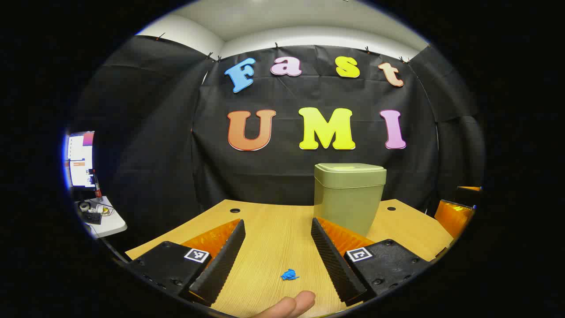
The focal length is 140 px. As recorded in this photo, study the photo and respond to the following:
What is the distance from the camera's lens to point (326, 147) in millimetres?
792

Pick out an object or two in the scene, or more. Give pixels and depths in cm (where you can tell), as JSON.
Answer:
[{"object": "white side table", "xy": [107, 222]}, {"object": "white ceiling", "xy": [304, 18]}, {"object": "lit screen", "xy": [80, 159]}, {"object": "light wooden tabletop", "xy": [273, 238], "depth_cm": 40.0}]

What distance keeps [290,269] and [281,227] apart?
237 millimetres

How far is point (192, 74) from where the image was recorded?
677mm

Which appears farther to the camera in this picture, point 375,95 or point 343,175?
point 375,95

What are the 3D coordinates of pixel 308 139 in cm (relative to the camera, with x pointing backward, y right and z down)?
(-79.9, 16.0, -16.0)

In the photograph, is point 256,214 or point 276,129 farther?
point 276,129

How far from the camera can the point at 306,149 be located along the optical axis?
0.802 meters

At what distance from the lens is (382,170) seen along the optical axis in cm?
30.2

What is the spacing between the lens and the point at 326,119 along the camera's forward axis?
0.785 meters

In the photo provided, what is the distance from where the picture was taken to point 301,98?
80.6 cm

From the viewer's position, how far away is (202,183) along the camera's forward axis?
2.683 feet

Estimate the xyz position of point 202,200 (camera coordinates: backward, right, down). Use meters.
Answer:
(-0.820, -0.526, 0.281)

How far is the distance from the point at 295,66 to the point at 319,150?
71.2 cm

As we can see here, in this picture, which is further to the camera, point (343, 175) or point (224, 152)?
point (224, 152)

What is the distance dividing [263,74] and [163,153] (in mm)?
874

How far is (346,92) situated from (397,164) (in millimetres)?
631

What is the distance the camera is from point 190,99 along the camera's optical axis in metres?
0.732
